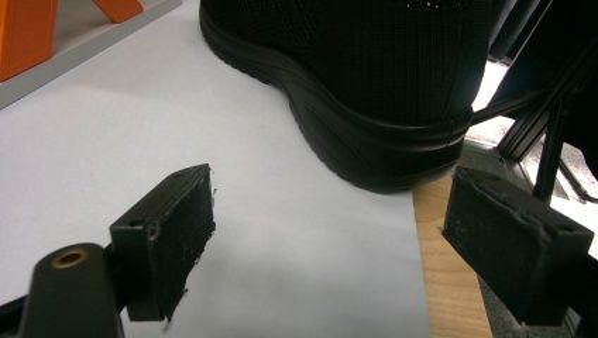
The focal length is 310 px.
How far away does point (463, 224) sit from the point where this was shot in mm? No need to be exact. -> 89 mm
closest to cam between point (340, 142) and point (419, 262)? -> point (419, 262)
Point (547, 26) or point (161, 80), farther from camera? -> point (547, 26)
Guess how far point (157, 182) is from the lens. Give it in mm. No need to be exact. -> 156 mm
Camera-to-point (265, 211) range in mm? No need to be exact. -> 153 mm
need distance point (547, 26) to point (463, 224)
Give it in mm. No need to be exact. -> 1379 mm
